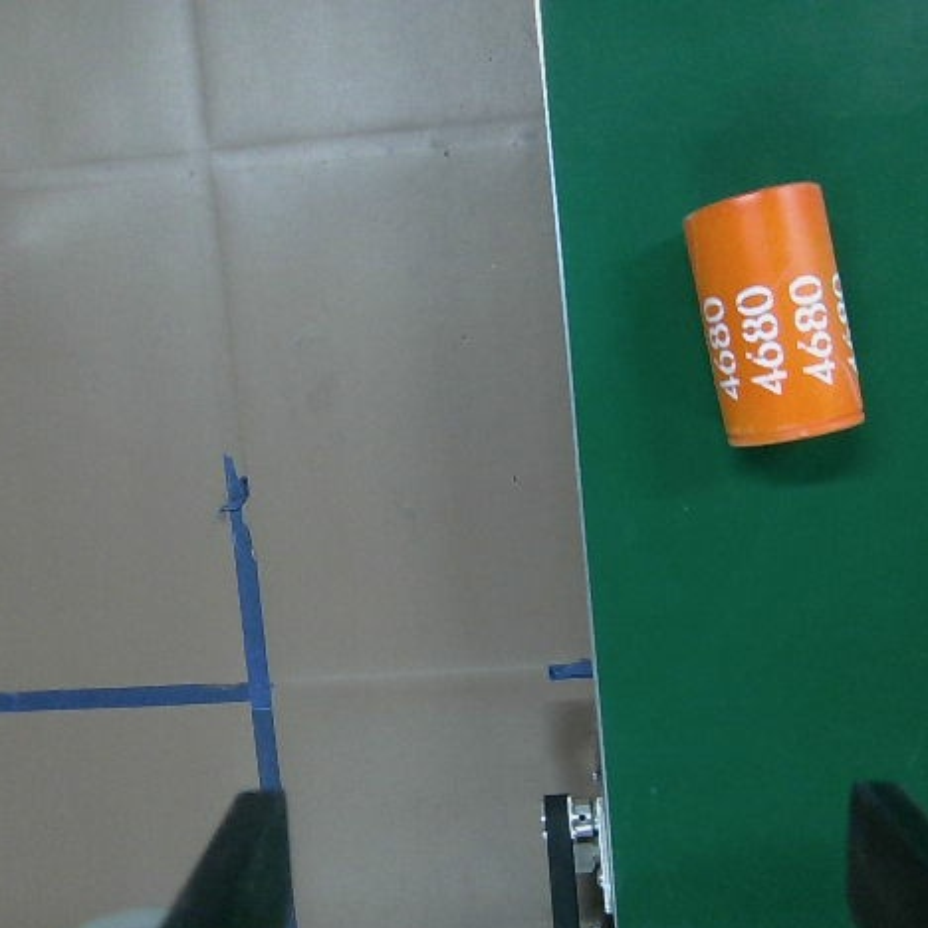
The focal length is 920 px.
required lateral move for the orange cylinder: Right
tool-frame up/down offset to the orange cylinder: 11.7 centimeters up
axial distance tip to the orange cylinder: 15.2 centimeters
